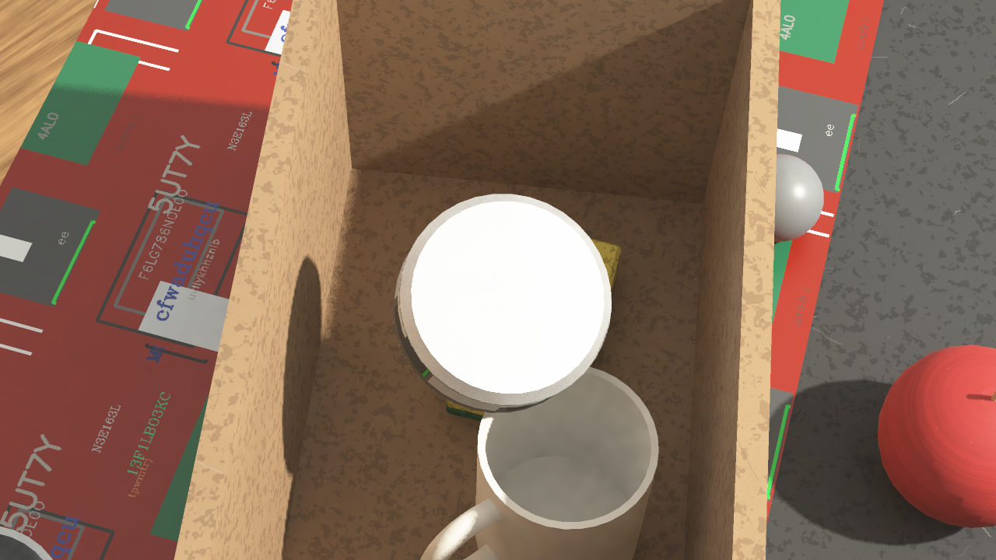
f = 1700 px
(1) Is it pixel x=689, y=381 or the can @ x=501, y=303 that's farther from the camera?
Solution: Pixel x=689, y=381.
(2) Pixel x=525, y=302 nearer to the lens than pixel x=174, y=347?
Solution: Yes.
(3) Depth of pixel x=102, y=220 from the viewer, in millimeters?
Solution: Approximately 843 millimeters.
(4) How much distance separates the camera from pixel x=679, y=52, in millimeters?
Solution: Approximately 751 millimeters.
